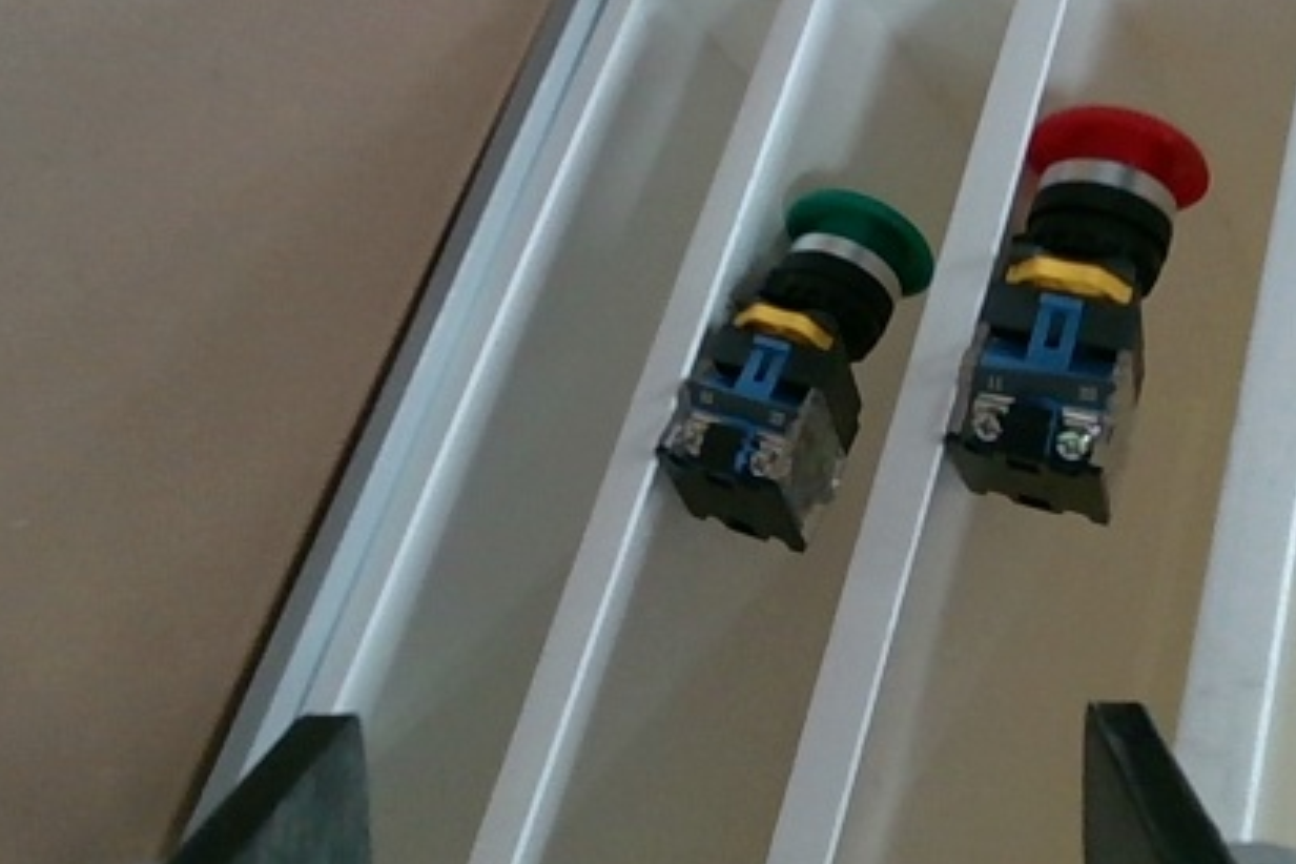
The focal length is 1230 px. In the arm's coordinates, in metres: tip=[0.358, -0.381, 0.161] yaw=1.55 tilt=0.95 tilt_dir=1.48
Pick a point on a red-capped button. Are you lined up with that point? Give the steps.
Red-capped button: pixel (1067, 326)
Going straight down, the gripper lands at: (131, 509)
Gap right in the image ~ 0.085 m
Gap up in the image ~ 0.043 m
Image right, in the arm's axes = (cos(yaw), sin(yaw)) = (cos(1.55), sin(1.55)) = (0.021, 1.000)
Image up, in the arm's axes = (-sin(yaw), cos(yaw)) = (-1.000, 0.021)
Move = gap right * image right + gap up * image up = 0.085 * (0.021, 1.000) + 0.043 * (-1.000, 0.021) = (-0.041, 0.086) m
Target = tip + move = (0.358, -0.381) + (-0.041, 0.086) = (0.317, -0.295) m
Length of the move = sqrt((-0.041)**2 + 0.086**2) = 0.095 m
Lined up (within 0.02 m)? 0.095 >= 0.02, so no
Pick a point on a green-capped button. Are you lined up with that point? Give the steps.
Green-capped button: pixel (789, 361)
Going straight down, the gripper lands at: (131, 509)
Gap right in the image ~ 0.085 m
Gap up in the image ~ 0.030 m
Image right, in the arm's axes = (cos(yaw), sin(yaw)) = (cos(1.55), sin(1.55)) = (0.021, 1.000)
Image up, in the arm's axes = (-sin(yaw), cos(yaw)) = (-1.000, 0.021)
Move = gap right * image right + gap up * image up = 0.085 * (0.021, 1.000) + 0.030 * (-1.000, 0.021) = (-0.028, 0.086) m
Target = tip + move = (0.358, -0.381) + (-0.028, 0.086) = (0.330, -0.295) m
Length of the move = sqrt((-0.028)**2 + 0.086**2) = 0.090 m
Lined up (within 0.02 m)? 0.090 >= 0.02, so no
